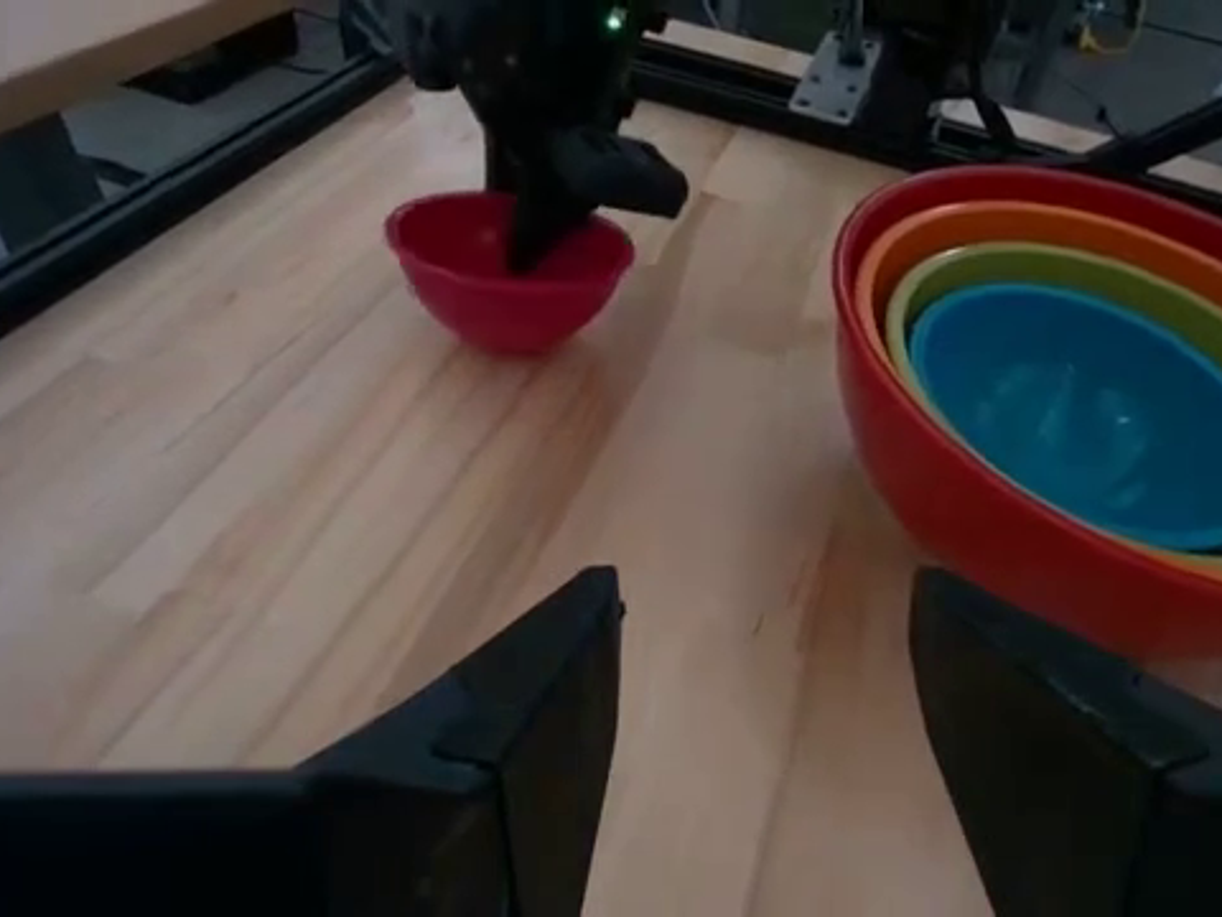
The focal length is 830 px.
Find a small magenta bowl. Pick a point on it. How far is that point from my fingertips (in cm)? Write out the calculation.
Where the fingertips would meet: at (782, 610), depth ≈ 11.0 cm
Small magenta bowl: at (505, 289), depth ≈ 36.1 cm
Forward = object depth − fingertip depth = 36.1 − 11.0 = 25.1 cm
Right of the fingertips ≈ -9.8 cm
Down from the fingertips ≈ -9.7 cm
Distance = √(forward² + right² + down²) = √(25.1² + (-9.8)² + (-9.7)²) = 28.6 cm
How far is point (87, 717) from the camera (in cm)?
26.3
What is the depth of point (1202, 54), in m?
3.208
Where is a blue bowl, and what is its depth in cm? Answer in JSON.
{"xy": [1083, 406], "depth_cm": 39.1}
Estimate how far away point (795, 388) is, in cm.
43.7
